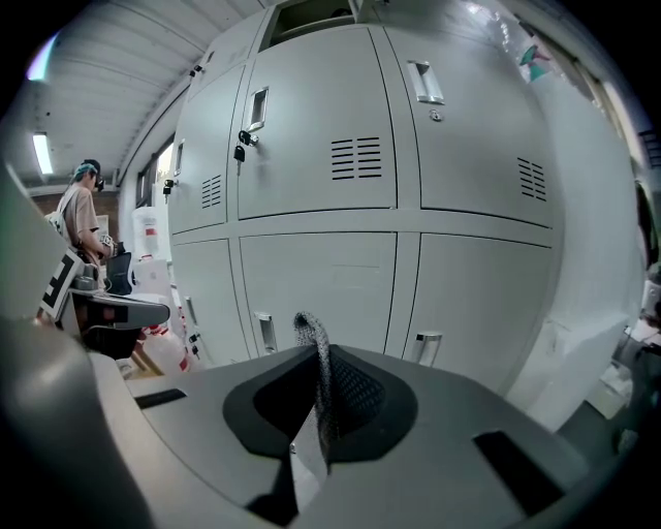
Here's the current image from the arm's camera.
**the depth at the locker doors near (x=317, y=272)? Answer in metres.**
0.236

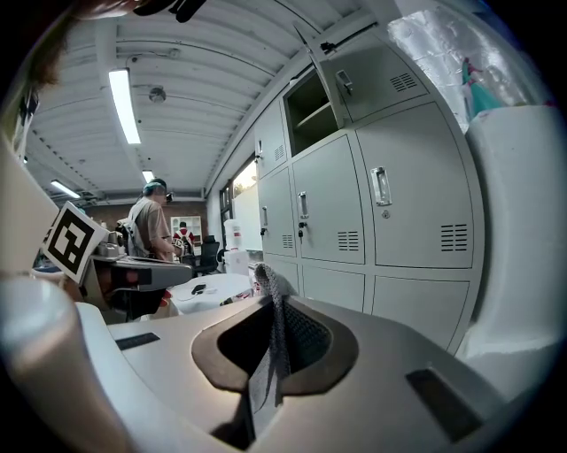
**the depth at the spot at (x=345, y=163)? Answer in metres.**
0.394

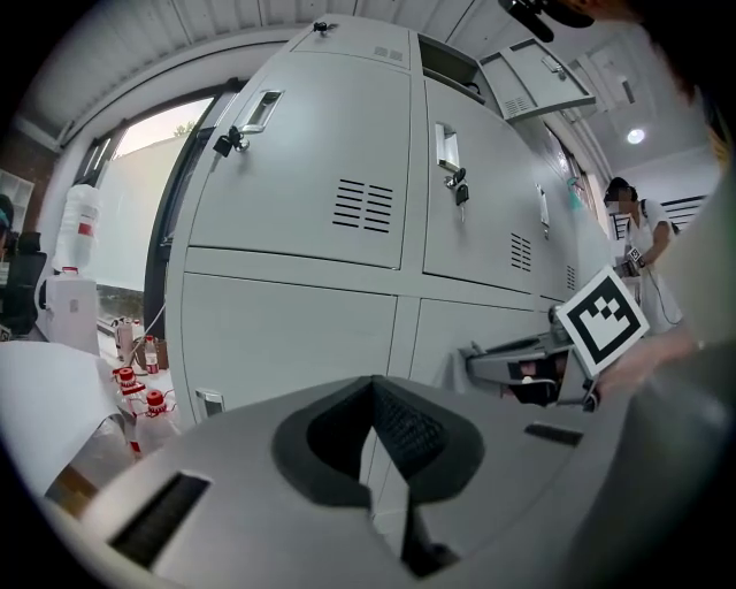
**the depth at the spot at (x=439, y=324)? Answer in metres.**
0.214

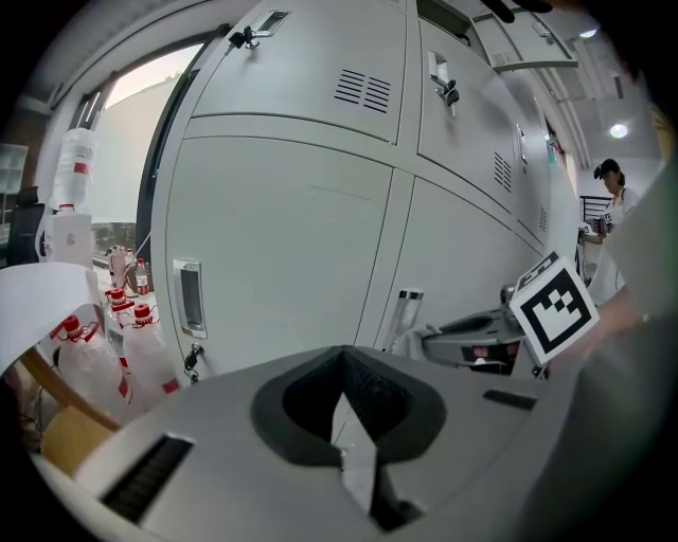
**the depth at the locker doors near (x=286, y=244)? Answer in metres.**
0.164

